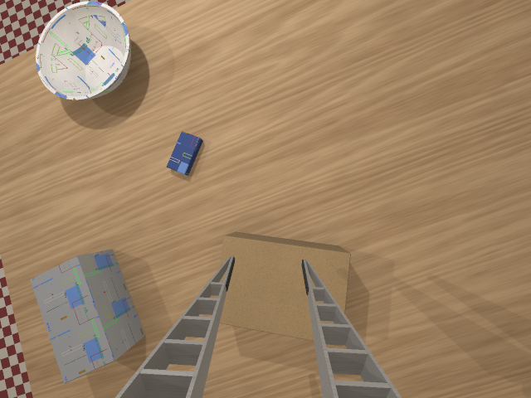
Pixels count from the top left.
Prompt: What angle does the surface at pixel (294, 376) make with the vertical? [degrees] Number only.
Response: 90

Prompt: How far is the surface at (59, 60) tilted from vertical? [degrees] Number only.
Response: 42

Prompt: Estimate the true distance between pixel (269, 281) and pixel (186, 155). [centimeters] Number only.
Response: 19.0

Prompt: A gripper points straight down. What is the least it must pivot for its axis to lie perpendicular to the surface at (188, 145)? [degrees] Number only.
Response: 0

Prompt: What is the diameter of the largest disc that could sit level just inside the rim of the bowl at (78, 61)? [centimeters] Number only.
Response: 12.8

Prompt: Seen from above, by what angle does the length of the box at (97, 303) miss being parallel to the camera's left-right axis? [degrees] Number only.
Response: 64

